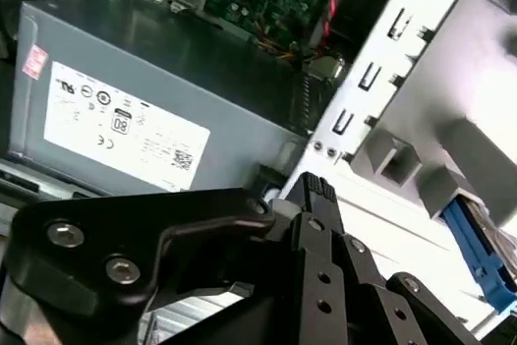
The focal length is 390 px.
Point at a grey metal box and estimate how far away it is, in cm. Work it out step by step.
Location: (177, 67)
Endpoints: (15, 88), (291, 108)
Apparent size = √((291 - 15)² + (108 - 88)²) = 277 px
Actual size ≈ 13.8 cm
Distance from the camera = focal length × actual size / apparent size = 390 × 13.8 / 277 = 19.4 cm
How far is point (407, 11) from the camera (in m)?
0.148
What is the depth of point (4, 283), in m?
0.072
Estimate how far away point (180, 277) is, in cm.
10.0
